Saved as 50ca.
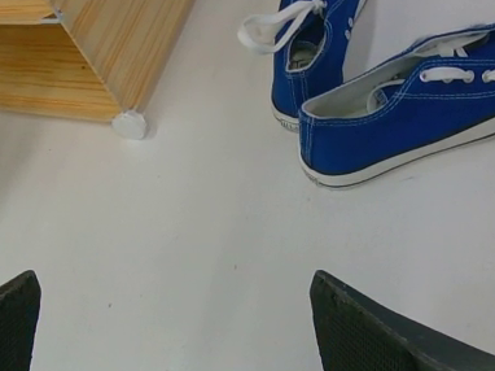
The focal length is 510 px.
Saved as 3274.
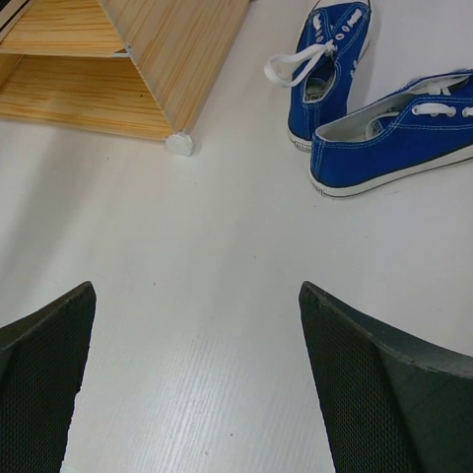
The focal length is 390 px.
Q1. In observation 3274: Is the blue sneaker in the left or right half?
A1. right

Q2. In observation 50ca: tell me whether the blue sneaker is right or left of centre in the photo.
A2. right

